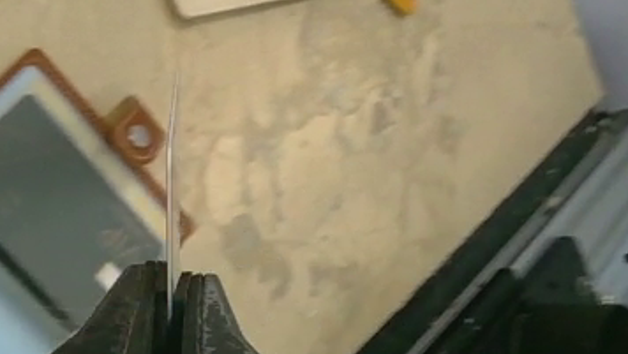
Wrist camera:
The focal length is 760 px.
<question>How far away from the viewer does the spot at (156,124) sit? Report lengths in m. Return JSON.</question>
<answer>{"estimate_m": 0.32}</answer>
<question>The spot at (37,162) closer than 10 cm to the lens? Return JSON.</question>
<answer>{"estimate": false}</answer>
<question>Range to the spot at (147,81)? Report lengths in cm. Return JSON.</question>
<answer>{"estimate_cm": 33}</answer>
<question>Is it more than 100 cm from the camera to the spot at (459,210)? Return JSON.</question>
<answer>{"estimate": false}</answer>
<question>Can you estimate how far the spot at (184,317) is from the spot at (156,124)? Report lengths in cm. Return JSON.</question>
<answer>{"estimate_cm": 22}</answer>
